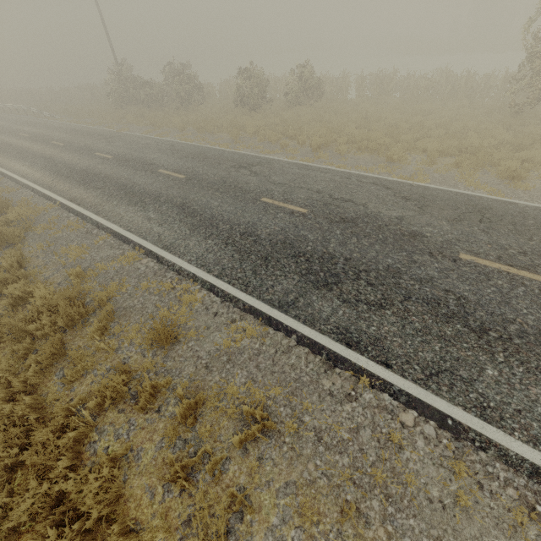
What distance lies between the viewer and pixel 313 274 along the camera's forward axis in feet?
20.4

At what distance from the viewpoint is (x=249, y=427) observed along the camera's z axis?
12.4 feet

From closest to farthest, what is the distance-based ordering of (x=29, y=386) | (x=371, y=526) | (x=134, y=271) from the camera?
1. (x=371, y=526)
2. (x=29, y=386)
3. (x=134, y=271)

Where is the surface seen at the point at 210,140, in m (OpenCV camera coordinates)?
(-3.44, -7.39, 15.40)

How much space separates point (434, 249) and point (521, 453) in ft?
13.5

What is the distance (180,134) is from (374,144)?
39.2 ft

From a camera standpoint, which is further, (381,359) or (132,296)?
(132,296)

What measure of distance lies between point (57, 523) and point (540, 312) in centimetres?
811

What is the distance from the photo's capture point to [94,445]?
417 centimetres

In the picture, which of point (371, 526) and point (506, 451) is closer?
point (371, 526)

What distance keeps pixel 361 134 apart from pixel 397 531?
14598 millimetres

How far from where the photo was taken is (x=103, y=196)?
10562mm

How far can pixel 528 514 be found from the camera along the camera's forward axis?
3168 millimetres

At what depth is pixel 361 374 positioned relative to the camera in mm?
4504

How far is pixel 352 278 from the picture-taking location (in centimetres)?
597

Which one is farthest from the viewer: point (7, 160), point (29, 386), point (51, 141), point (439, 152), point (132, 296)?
point (51, 141)

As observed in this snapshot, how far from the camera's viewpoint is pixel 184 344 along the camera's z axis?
5.34m

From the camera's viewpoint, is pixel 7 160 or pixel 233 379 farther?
pixel 7 160

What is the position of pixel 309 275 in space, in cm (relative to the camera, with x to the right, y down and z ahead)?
(90, 13, 618)

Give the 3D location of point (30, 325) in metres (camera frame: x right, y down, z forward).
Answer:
(-5.29, 1.20, 5.95)

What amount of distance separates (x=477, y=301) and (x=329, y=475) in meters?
4.15
